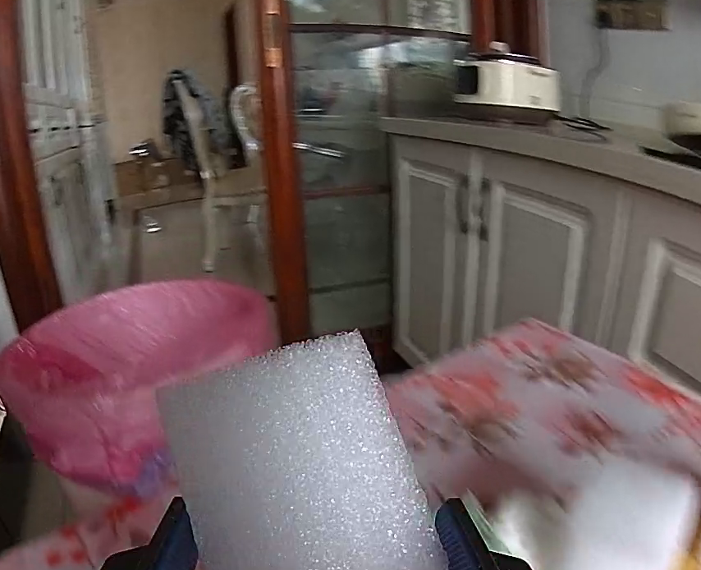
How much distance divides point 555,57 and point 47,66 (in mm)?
1909

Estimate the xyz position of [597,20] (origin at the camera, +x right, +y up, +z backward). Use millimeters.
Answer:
(704, 789, -1187)

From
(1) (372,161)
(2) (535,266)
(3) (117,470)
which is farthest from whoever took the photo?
(1) (372,161)

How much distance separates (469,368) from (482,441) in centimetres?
11.4

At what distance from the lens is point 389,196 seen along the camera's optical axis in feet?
5.11

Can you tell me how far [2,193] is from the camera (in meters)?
1.02

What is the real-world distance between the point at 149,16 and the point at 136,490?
574.9cm

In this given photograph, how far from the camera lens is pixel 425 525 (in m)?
0.11

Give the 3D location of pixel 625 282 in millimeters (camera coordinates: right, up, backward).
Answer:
(409, 21, -681)

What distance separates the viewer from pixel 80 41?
272.5 centimetres

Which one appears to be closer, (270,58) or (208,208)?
(270,58)

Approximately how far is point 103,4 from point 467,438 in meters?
5.83

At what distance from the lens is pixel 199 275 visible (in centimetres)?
262.4

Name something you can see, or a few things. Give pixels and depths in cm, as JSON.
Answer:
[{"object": "white foam block", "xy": [629, 542], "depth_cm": 18.2}, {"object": "bin", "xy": [137, 386], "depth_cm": 30.7}, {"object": "white foam sheet", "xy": [309, 542], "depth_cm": 10.2}]

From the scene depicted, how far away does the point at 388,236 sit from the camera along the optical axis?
5.267 feet

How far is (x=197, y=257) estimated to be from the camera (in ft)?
9.64

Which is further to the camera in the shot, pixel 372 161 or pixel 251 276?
pixel 251 276

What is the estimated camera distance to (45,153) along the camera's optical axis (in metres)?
1.52
